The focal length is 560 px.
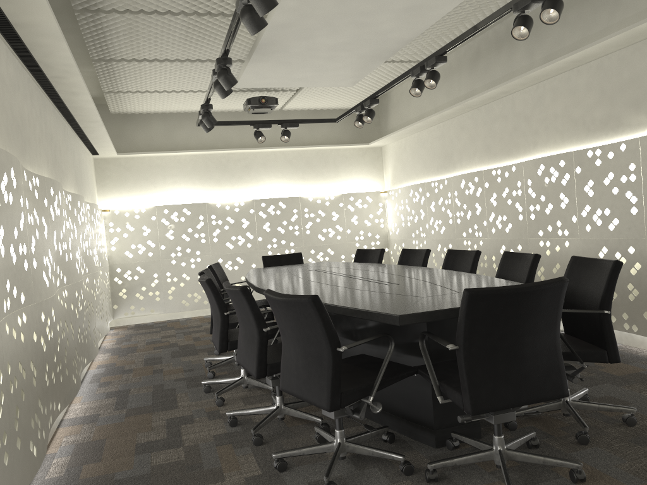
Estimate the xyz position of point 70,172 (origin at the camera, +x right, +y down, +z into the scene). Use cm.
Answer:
(-208, -58, 460)

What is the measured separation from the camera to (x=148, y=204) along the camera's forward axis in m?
6.84

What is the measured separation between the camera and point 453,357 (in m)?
2.46

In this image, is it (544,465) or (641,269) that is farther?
(641,269)

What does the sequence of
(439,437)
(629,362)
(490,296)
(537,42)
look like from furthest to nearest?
1. (537,42)
2. (629,362)
3. (439,437)
4. (490,296)

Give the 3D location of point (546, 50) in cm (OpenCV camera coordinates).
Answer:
(177, -152, 443)

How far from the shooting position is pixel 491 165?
5287mm

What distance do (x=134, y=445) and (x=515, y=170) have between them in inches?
146

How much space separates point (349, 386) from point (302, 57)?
7.97ft

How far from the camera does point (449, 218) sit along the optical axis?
5974 millimetres

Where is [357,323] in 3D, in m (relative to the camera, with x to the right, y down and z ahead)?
(0.17, 0.42, 2.89)

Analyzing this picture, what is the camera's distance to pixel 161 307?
6.76 m

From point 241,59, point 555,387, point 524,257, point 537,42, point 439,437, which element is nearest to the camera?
point 555,387

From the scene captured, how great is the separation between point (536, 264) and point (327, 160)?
15.4 feet

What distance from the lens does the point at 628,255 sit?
147 inches

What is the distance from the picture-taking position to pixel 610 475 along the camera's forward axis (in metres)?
2.07

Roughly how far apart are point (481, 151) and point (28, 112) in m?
3.91

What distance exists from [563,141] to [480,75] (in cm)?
132

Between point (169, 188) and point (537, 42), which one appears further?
point (169, 188)

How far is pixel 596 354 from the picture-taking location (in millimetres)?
2423

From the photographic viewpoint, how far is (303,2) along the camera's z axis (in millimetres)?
2857

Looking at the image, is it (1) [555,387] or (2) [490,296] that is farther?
(1) [555,387]

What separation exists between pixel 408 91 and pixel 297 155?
64.4 inches
